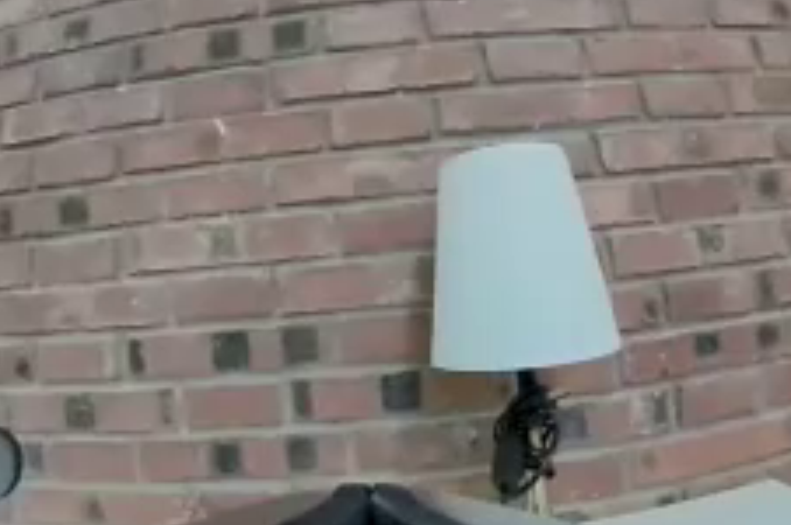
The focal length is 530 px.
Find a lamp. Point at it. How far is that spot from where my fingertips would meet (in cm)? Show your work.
Where the fingertips would meet: at (335, 469), depth ≈ 10.7 cm
Lamp: at (519, 281), depth ≈ 38.6 cm
Ahead = object depth - fingertip depth = 38.6 - 10.7 = 27.9 cm
Right of the fingertips ≈ 12.0 cm
Down from the fingertips ≈ -0.8 cm
Distance = sqrt(ahead^2 + right^2 + down^2) = sqrt(27.9^2 + 12.0^2 + (-0.8)^2) = 30.4 cm
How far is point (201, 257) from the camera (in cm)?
56.9
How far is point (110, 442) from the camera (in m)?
0.547
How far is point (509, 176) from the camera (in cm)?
40.5
